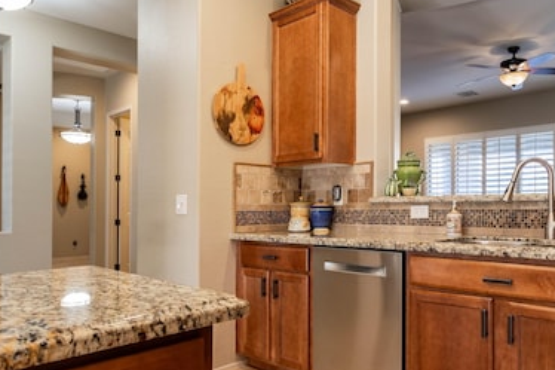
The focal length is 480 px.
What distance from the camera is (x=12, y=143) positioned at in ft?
14.8

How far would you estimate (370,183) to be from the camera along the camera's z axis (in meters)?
3.06

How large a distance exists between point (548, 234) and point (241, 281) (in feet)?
6.04

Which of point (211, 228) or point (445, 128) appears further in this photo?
point (445, 128)

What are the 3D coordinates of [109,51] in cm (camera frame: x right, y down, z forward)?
(-166, -133, 522)

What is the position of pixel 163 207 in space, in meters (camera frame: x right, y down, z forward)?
(-0.73, 0.16, 3.29)

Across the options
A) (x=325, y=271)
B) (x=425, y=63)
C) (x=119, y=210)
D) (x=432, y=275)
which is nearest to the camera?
(x=432, y=275)

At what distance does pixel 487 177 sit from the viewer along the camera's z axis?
6.98 m

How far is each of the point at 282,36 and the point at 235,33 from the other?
32cm

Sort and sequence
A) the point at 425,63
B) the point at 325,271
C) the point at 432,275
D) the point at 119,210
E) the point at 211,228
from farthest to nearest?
1. the point at 119,210
2. the point at 425,63
3. the point at 211,228
4. the point at 325,271
5. the point at 432,275

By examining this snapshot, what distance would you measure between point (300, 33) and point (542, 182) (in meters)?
4.84

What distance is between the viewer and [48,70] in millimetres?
4767

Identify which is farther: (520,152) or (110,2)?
(520,152)

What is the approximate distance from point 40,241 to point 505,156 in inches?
237

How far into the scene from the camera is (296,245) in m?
2.68

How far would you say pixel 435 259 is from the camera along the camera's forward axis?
1.98 m

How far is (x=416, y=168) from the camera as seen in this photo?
9.35 feet

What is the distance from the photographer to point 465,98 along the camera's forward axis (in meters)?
7.14

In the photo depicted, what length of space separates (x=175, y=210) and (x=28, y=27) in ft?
8.79

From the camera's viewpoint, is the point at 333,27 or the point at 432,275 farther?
the point at 333,27

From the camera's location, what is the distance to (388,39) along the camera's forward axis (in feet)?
10.3

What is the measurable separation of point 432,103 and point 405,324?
609 centimetres

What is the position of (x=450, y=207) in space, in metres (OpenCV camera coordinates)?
(0.98, 0.13, 2.58)
